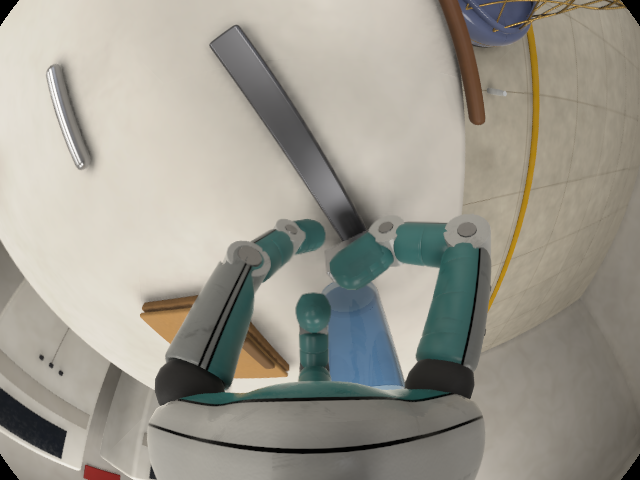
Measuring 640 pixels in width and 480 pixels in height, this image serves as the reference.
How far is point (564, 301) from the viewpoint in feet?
6.825

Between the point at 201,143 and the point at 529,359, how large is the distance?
4.070m

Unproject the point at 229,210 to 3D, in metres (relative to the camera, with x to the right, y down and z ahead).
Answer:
(-0.079, -0.026, 0.191)

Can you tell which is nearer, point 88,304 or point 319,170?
point 319,170

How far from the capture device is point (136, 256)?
0.218m

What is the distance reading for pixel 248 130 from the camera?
152mm

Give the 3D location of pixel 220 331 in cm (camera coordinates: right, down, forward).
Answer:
(-2.7, 2.4, 5.5)

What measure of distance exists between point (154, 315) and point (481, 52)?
136.8 cm

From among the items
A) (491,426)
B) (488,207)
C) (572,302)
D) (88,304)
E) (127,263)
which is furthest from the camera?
(572,302)

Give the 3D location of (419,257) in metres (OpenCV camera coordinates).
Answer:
(0.037, 0.007, 0.081)

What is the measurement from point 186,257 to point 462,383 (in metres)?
0.253

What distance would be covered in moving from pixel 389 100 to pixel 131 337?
1.919ft

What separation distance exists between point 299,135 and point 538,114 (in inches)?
57.60

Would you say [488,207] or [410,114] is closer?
[410,114]

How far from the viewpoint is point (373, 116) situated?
5.86 inches

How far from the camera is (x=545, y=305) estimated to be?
1.984 metres

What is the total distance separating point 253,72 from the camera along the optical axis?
0.120m

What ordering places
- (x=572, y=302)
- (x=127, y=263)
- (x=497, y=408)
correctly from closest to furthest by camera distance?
1. (x=127, y=263)
2. (x=497, y=408)
3. (x=572, y=302)

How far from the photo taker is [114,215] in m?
0.183

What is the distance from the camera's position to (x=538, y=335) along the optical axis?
2228 mm

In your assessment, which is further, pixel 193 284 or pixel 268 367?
pixel 268 367

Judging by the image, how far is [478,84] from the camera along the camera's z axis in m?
0.116

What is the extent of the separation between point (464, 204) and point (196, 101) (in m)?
1.291
